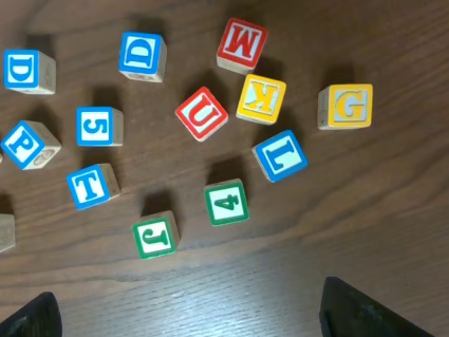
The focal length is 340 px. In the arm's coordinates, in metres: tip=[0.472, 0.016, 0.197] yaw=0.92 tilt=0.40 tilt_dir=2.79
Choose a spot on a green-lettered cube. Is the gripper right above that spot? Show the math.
Green-lettered cube: pixel (224, 193)
Where the gripper would land: (209, 223)
Error right in the picture ≈ 0.012 m
Error up in the picture ≈ 0.023 m
Picture right, in the arm's axes = (cos(yaw), sin(yaw)) = (cos(0.92), sin(0.92)) = (0.606, 0.796)
Picture up, in the arm's axes = (-sin(yaw), cos(yaw)) = (-0.796, 0.606)
Move = error right · picture right + error up · picture up = 0.012 · (0.606, 0.796) + 0.023 · (-0.796, 0.606) = (-0.011, 0.023) m
New position = tip + move = (0.472, 0.016) + (-0.011, 0.023) = (0.461, 0.039) m
Length of the move = √((-0.011)² + 0.023²) = 0.025 m
Lined up (within 0.02 m)? 0.025 ≥ 0.02, so no
